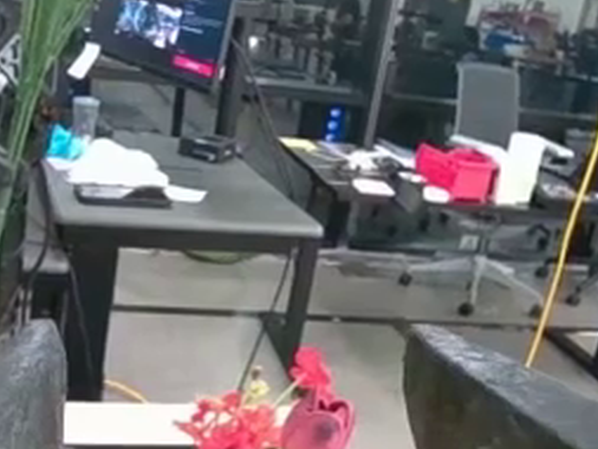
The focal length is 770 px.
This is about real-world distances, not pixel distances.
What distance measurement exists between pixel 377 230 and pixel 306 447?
12.182ft

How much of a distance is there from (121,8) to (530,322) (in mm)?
2828

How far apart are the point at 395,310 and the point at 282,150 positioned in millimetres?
1106

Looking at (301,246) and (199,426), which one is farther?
(301,246)

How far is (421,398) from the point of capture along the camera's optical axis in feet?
0.336

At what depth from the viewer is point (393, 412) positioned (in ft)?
9.114

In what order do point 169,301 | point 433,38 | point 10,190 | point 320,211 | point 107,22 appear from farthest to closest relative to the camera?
point 433,38
point 169,301
point 320,211
point 107,22
point 10,190

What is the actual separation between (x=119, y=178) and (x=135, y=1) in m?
0.343

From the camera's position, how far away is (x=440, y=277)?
156.24 inches

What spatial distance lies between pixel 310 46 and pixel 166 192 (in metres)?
2.587

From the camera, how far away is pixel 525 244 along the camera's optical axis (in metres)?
4.046

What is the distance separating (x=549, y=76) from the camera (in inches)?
165.10

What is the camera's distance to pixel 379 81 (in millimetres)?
3852

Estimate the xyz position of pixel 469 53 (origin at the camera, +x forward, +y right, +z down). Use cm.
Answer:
(403.9, 83.5, -86.7)

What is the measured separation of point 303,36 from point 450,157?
1.405m

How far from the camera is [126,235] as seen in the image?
3.902ft

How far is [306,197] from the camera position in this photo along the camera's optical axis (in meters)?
2.714

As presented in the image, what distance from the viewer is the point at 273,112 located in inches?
150.59

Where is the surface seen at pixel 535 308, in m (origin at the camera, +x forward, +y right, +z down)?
(3.874, 1.101, 0.398)

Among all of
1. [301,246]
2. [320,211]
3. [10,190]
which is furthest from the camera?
[320,211]

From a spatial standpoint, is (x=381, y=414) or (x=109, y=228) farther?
(x=381, y=414)

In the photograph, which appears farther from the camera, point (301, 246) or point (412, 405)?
point (301, 246)

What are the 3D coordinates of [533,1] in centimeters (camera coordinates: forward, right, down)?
(404.9, 114.5, -112.1)
